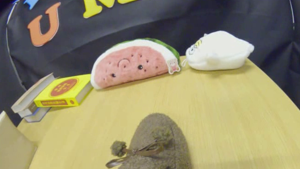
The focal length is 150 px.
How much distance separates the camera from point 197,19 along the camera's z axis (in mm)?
631

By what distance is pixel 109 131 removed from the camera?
297 mm

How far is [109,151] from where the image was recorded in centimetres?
24.0

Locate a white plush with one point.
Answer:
(218,51)

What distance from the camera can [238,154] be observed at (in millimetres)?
163

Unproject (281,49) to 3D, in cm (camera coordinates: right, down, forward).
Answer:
(64.3, -27.0, 52.9)

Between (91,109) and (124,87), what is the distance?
0.140 meters

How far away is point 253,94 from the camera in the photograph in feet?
0.964

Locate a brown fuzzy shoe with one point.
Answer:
[155, 152]

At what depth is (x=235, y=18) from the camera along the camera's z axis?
577mm

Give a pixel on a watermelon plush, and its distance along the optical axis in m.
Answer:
[132, 64], 0.462 m

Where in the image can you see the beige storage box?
(6, 161)

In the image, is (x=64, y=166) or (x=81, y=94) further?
(x=81, y=94)

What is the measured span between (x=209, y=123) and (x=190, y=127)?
3.7cm

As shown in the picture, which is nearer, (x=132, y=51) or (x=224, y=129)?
(x=224, y=129)

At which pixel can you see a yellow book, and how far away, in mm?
(63, 91), 522 mm

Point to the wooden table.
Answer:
(252,134)

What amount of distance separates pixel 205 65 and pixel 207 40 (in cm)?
9.2

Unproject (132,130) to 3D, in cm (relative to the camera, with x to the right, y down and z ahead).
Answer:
(-3.6, 10.1, 27.8)

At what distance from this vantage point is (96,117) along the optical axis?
0.368m

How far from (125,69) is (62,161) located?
34.7 centimetres

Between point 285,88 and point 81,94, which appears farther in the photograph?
point 285,88

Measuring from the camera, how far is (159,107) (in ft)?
1.081
